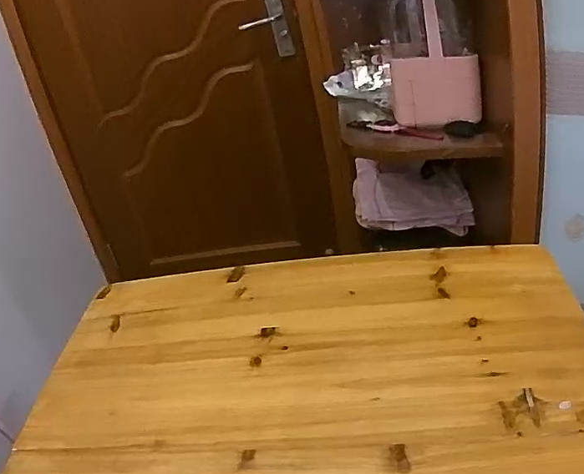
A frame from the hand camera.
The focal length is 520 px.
Please report the distance between the lens and the spot at (547, 156). Measure in m.
Answer: 0.839 metres
From the camera's point of view, how much farther is the spot at (66, 401) than the spot at (331, 416) in m?
Answer: 0.085 metres
please estimate depth for the spot at (374, 238)
Measure in m.
Answer: 1.259 metres
Compute the depth of the spot at (5, 284) in camera coordinates. Measure in m.
Answer: 1.266 metres
